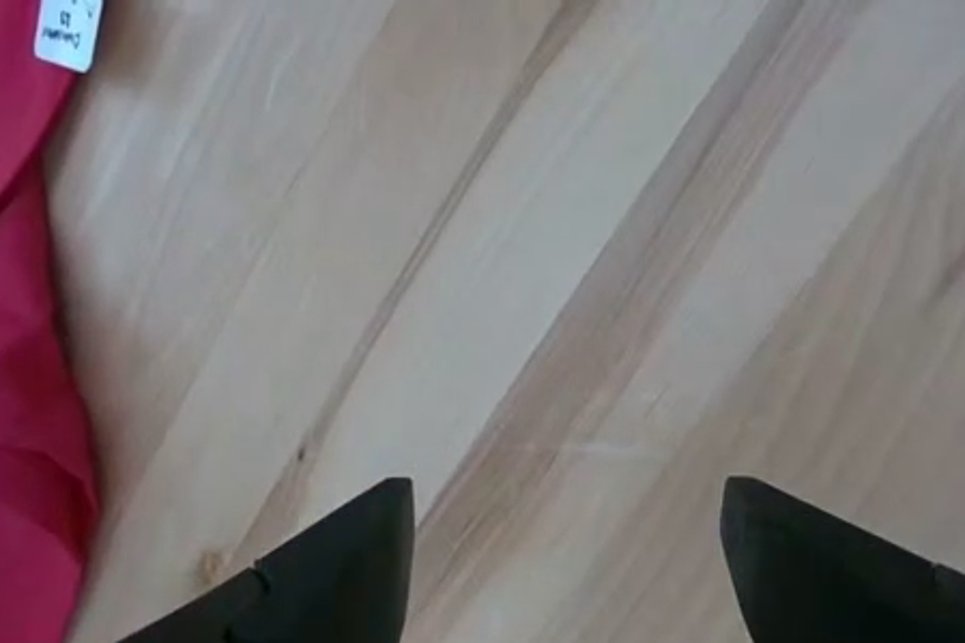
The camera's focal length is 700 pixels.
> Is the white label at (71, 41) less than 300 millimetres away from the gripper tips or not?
Yes
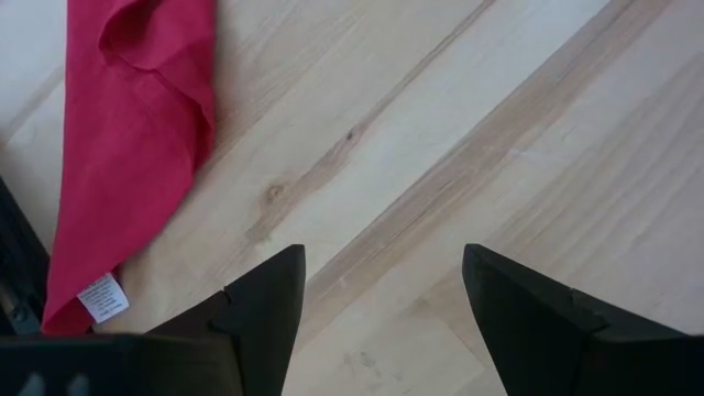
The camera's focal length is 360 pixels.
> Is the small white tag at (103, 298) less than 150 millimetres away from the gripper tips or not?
No
